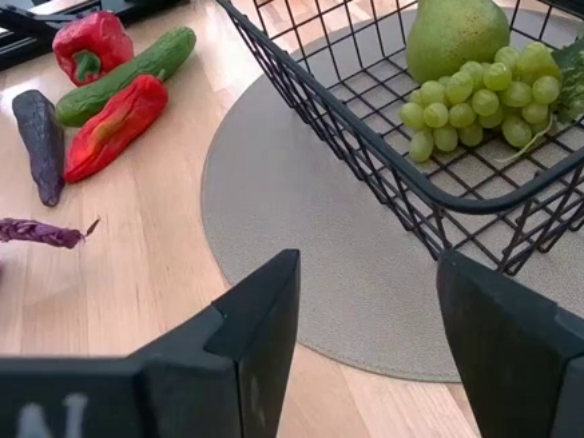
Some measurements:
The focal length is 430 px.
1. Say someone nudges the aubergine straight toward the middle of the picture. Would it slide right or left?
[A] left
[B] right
[B] right
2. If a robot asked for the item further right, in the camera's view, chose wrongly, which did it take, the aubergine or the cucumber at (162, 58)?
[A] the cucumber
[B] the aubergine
[B] the aubergine
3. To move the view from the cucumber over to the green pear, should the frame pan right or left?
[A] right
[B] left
[A] right
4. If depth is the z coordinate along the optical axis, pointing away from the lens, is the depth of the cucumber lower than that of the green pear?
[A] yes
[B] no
[B] no
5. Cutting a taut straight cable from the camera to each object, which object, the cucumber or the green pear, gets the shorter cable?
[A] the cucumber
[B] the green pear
[B] the green pear
